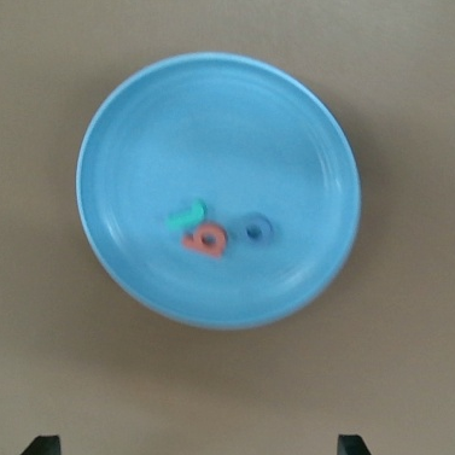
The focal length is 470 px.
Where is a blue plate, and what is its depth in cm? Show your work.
Position in the image: (220, 133)
Edges: (77, 190), (359, 190)
Apparent size = 359 - 77 = 282 px
Physical size ≈ 19.5 cm
Depth = focal length * physical size / apparent size = 470 * 19.5 / 282 = 32.5 cm
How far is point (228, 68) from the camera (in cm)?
29.3
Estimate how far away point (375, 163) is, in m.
0.324
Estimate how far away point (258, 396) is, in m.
0.429
